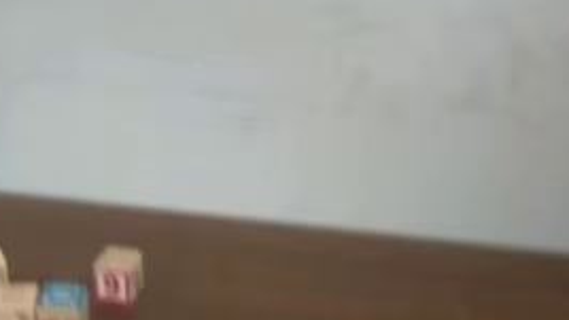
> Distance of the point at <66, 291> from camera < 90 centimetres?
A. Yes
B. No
A.
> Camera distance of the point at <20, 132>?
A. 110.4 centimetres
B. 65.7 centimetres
B.
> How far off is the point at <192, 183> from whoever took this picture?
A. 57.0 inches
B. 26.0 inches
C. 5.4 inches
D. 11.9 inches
B.
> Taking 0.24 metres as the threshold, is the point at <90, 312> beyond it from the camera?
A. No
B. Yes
B.
